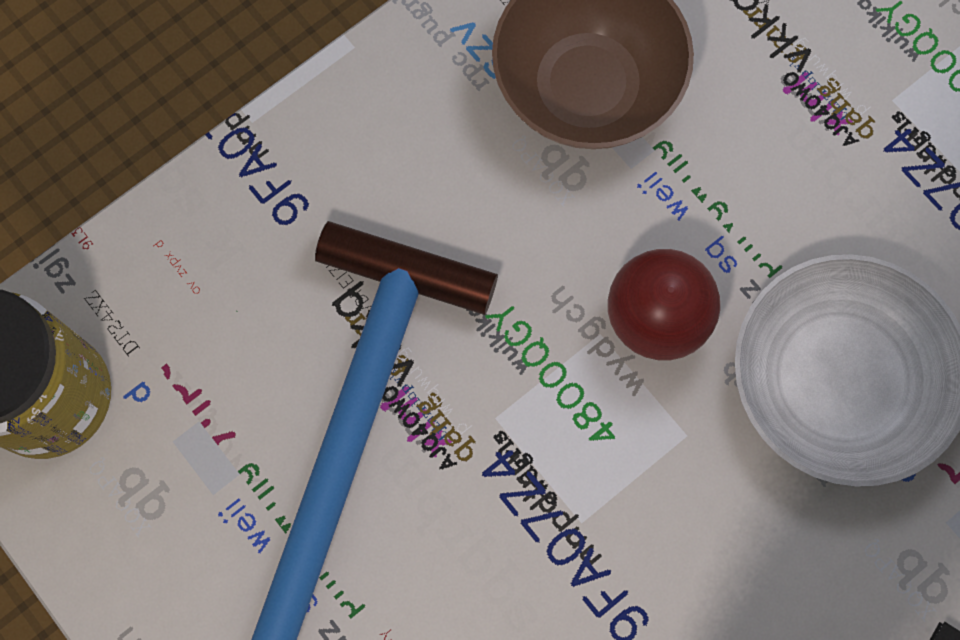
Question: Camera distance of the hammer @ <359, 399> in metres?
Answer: 0.800 metres

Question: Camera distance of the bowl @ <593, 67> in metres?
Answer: 0.874 metres

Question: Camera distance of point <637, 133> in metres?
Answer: 0.833 metres

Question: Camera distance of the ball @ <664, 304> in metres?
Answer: 0.771 metres

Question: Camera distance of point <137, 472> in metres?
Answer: 0.816 metres

